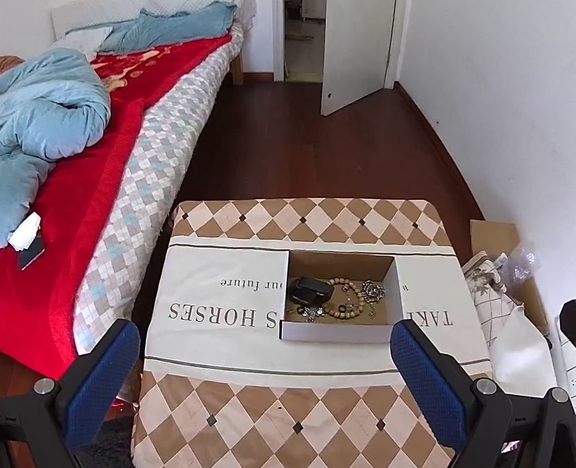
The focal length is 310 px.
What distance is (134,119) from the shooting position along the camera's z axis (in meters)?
0.764

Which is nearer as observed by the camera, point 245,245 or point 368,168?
point 245,245

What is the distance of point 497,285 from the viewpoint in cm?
81.2

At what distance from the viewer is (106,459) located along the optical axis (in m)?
0.278

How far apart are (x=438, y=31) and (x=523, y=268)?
1.396 m

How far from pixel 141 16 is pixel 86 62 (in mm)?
1031

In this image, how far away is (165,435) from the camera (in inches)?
13.48

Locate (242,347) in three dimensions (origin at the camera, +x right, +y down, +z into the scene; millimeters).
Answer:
(-68, 173, 444)

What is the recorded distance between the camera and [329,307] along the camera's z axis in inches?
19.38

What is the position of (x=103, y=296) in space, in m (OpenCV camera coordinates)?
(-0.328, 0.114, 0.469)

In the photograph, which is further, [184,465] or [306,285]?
[306,285]

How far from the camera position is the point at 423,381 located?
3.33 inches

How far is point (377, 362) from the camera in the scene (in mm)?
433

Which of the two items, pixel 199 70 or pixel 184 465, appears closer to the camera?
pixel 184 465

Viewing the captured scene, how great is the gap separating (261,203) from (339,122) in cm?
131.9

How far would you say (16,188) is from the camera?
490 millimetres

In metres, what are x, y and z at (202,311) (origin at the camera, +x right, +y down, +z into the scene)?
(-0.140, 0.128, 0.480)

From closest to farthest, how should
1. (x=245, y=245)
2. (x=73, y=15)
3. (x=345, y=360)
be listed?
(x=345, y=360) → (x=245, y=245) → (x=73, y=15)

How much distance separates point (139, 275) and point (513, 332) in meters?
1.005

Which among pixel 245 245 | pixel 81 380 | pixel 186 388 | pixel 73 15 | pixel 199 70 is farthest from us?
pixel 73 15

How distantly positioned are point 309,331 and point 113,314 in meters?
0.344

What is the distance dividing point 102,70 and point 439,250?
173.5 cm

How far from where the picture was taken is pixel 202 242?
573mm
